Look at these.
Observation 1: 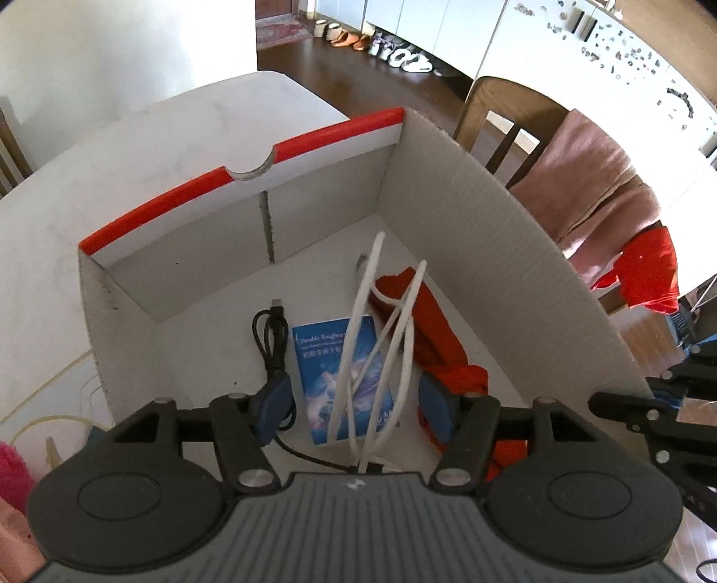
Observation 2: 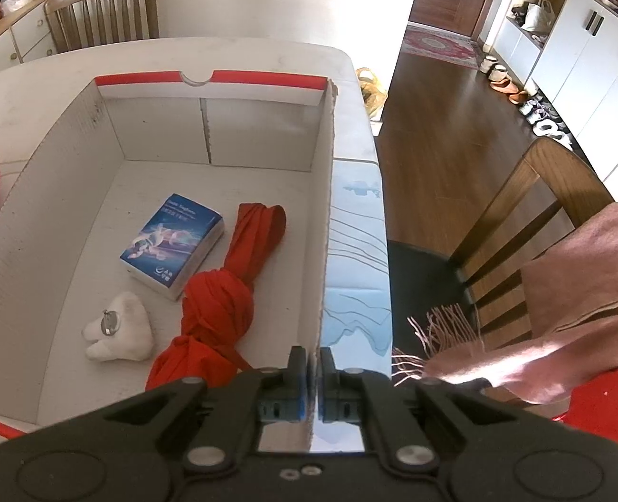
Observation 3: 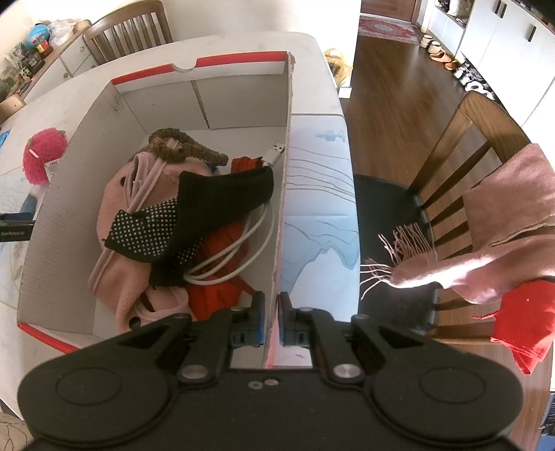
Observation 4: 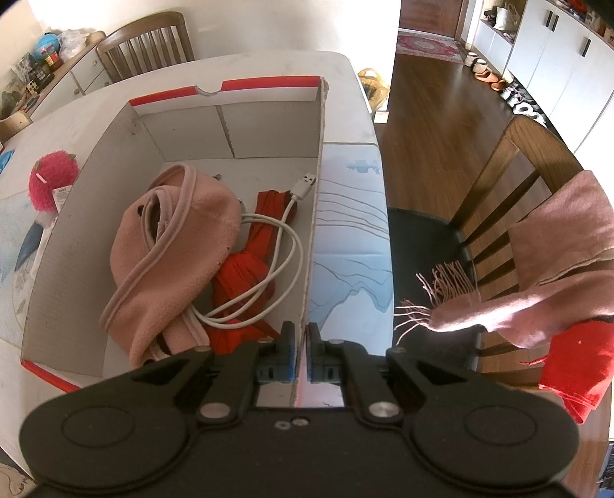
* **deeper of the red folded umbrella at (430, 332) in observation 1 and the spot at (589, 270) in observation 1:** the spot at (589, 270) in observation 1
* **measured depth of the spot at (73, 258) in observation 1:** 22.8 centimetres
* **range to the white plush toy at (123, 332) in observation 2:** 21.3 centimetres
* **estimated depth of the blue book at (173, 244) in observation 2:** 25.1 centimetres
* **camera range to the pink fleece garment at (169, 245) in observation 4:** 19.4 centimetres
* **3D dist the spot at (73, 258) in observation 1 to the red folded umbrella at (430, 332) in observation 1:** 31.4 centimetres
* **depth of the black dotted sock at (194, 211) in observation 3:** 17.9 centimetres
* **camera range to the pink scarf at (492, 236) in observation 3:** 32.5 centimetres
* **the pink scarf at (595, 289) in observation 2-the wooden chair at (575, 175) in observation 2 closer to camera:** the pink scarf
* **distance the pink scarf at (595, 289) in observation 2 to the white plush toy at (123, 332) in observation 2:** 50.1 centimetres
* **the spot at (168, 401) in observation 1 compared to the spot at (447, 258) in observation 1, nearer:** the spot at (168, 401) in observation 1
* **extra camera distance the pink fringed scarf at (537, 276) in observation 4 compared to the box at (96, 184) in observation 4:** 12.6 centimetres
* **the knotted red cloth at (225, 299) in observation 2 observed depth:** 21.6 centimetres
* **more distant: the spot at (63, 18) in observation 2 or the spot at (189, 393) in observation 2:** the spot at (63, 18) in observation 2
